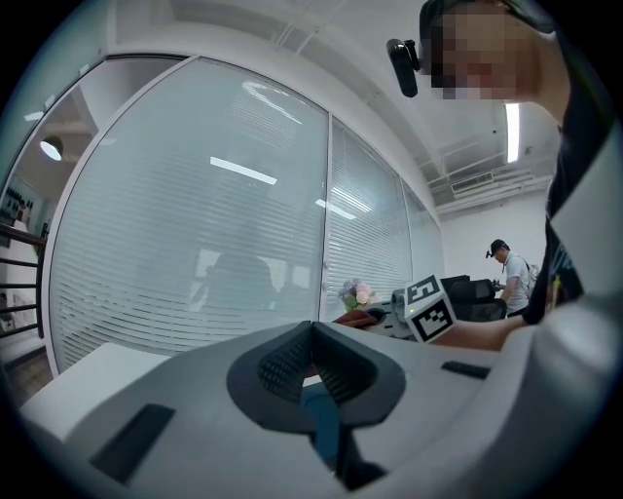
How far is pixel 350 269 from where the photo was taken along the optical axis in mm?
755

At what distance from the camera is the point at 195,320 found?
1.186 feet

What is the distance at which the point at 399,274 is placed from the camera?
1077 mm

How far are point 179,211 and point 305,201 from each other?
50.1 centimetres

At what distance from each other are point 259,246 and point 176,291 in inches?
12.39

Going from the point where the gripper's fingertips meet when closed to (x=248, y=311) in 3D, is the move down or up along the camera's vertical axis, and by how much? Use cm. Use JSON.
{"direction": "down", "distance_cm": 16.3}

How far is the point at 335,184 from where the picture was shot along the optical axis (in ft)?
2.609

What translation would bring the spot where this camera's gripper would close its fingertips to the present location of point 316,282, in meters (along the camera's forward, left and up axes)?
(0.521, -0.018, -0.092)

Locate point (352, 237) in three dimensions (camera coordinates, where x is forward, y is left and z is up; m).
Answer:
(0.802, -0.235, 0.066)

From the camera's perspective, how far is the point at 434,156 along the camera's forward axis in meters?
1.899

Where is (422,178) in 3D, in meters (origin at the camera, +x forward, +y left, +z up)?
(2.328, -2.215, 1.391)

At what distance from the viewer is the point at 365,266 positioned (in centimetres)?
82.9

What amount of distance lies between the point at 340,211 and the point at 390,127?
235.4cm

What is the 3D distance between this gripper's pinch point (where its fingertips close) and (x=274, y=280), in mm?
452

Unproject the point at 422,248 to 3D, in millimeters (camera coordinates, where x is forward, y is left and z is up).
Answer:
(1555, -1380, 12)

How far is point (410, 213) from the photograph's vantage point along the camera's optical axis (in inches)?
57.29

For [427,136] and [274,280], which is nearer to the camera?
[274,280]

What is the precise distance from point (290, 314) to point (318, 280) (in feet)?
0.620

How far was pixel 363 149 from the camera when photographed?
110.5 cm

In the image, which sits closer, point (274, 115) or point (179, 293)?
point (179, 293)

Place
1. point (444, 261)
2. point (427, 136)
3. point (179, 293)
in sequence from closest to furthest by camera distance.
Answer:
point (179, 293) < point (427, 136) < point (444, 261)

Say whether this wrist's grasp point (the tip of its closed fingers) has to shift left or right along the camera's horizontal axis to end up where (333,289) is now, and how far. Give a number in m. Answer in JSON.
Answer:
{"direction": "right", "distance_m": 0.097}

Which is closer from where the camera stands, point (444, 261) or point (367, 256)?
point (367, 256)

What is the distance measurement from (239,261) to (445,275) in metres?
3.574

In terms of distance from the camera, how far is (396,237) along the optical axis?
3.722ft

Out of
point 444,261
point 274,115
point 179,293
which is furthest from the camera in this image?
point 444,261

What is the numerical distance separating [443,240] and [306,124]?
3439 mm
